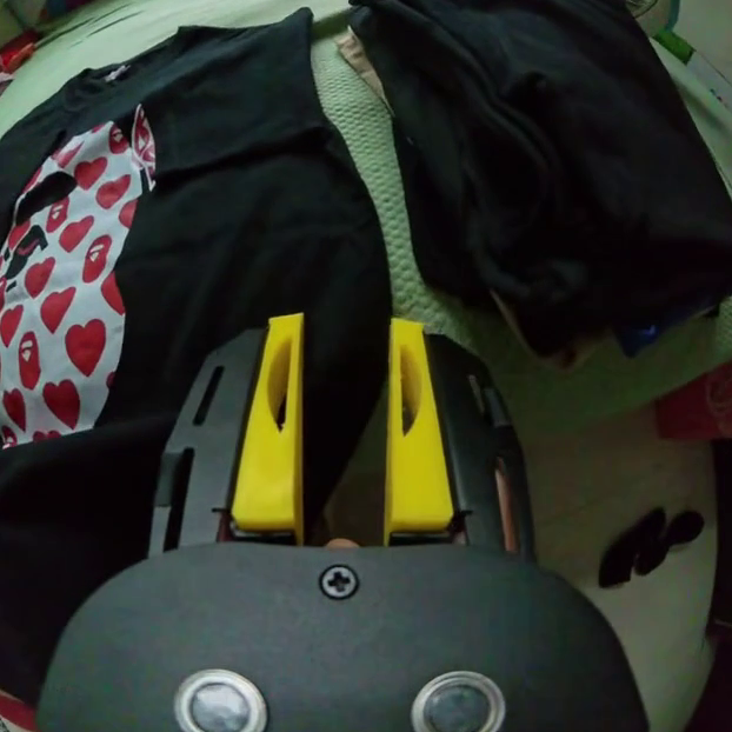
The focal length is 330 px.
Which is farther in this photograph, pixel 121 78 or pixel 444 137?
pixel 121 78

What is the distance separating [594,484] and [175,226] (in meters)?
0.865

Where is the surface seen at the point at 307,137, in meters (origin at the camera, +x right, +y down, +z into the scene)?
(-0.042, -0.167, 0.203)

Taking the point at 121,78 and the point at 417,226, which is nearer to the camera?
the point at 417,226

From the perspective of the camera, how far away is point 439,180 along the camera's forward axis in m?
0.145

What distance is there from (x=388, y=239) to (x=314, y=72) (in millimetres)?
207

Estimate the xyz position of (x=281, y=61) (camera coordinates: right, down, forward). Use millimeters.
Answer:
(-76, -279, 216)

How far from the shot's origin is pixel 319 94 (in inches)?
8.65

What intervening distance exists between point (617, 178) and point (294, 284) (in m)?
0.166

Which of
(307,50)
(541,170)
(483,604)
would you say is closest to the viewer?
(483,604)

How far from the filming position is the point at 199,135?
21.0cm

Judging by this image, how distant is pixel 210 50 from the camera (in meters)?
0.253

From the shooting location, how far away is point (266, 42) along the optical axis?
22.0 cm

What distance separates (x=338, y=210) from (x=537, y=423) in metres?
0.187

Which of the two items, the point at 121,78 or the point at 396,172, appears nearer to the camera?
the point at 396,172

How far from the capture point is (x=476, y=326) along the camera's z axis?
7.21 inches

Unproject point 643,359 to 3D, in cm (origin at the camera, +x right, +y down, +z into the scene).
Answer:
(21.2, 0.1, 20.2)

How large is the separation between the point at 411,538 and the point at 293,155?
240mm

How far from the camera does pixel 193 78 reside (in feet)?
0.705

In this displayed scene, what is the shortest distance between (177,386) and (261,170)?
15.9 centimetres

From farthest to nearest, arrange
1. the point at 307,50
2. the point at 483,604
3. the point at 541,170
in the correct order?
1. the point at 307,50
2. the point at 541,170
3. the point at 483,604

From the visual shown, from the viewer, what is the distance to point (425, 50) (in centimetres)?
13.4

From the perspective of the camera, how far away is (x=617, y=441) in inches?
25.27
